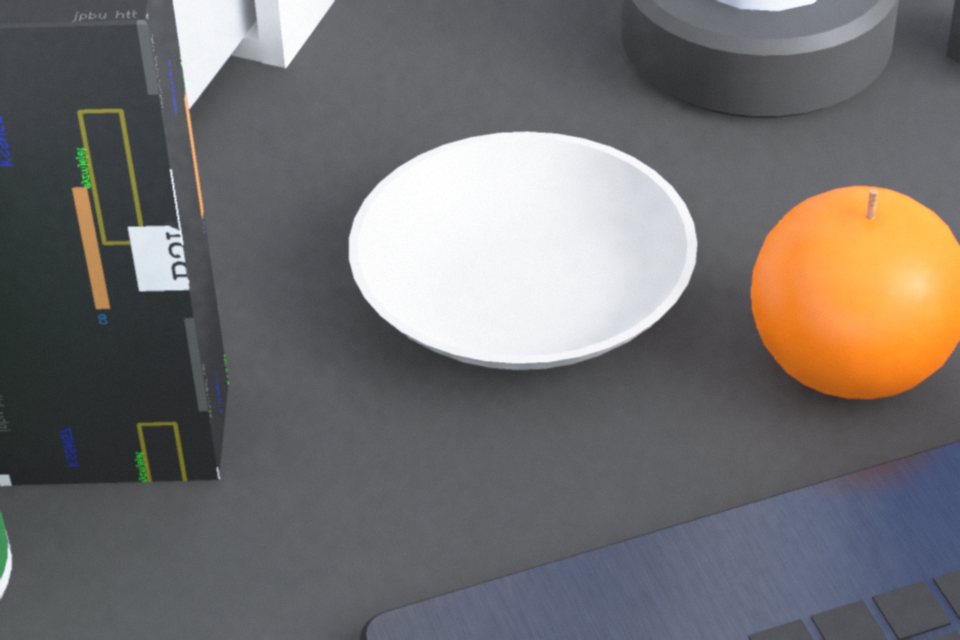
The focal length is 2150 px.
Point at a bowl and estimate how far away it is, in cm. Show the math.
Position in the image: (522, 249)
Edges: (349, 251), (695, 251)
Size in the image = 695 − 349 = 346 px
Physical size ≈ 11.1 cm
Distance = focal length × physical size / size in the image = 2150 × 11.1 / 346 = 69.0 cm
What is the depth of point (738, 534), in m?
0.62
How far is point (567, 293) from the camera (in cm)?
70.8
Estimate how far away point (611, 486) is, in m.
0.65
